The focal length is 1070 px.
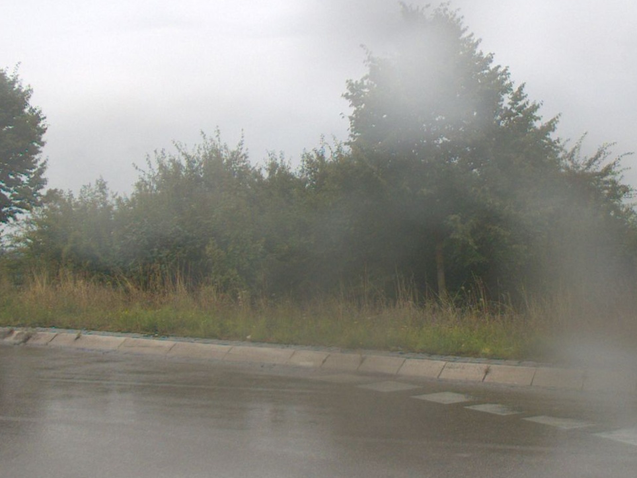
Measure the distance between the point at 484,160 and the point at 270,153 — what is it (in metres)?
7.12

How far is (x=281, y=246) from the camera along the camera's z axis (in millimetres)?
21019

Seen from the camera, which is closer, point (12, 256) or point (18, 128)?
point (12, 256)

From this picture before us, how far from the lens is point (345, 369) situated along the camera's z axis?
38.3ft

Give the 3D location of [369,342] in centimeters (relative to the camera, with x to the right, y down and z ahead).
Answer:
(60, 117, 1257)

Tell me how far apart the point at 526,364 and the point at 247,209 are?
10549mm

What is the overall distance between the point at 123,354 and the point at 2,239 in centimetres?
1451

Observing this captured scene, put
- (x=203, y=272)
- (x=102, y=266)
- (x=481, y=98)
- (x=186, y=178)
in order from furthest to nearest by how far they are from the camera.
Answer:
(x=186, y=178)
(x=102, y=266)
(x=203, y=272)
(x=481, y=98)

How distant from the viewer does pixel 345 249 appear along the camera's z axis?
67.1ft

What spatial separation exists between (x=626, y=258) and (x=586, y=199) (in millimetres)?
2097

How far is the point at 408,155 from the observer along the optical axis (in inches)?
714

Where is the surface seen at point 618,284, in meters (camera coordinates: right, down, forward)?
(5.98, 0.87, 21.17)

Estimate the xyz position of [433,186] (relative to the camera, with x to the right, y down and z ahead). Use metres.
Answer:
(1.94, -0.85, 17.97)

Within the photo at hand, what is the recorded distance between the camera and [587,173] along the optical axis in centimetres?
2184

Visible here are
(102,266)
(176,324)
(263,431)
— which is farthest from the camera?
(102,266)

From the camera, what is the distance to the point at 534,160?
19557 millimetres

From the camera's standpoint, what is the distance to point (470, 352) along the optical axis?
11883 mm

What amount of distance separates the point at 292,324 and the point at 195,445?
704cm

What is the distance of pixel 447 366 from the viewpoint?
1124cm

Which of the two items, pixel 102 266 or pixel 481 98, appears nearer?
pixel 481 98

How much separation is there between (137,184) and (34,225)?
249 cm

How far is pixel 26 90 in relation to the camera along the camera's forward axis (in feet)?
90.2

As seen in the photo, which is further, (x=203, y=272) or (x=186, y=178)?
(x=186, y=178)
